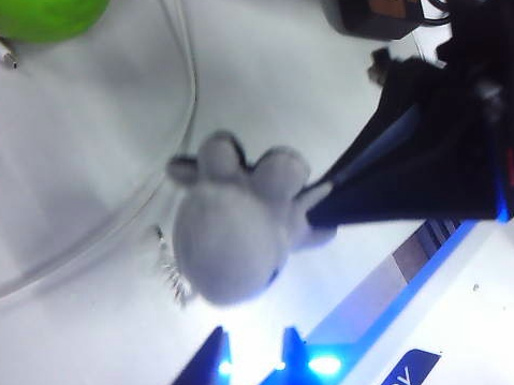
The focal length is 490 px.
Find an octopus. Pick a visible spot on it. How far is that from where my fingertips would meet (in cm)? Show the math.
Where the fingertips would meet: at (255, 335), depth ~ 9.5 cm
Octopus: at (232, 231), depth ~ 19.3 cm
Ahead = object depth - fingertip depth = 19.3 - 9.5 = 9.8 cm
Right of the fingertips ~ -1.9 cm
Down from the fingertips ~ -0.2 cm
Total distance = sqrt(ahead**2 + right**2 + down**2) = sqrt(9.8**2 + (-1.9)**2 + (-0.2)**2) = 10.0 cm
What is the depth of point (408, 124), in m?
0.217
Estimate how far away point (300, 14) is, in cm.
41.2
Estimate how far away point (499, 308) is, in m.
0.458
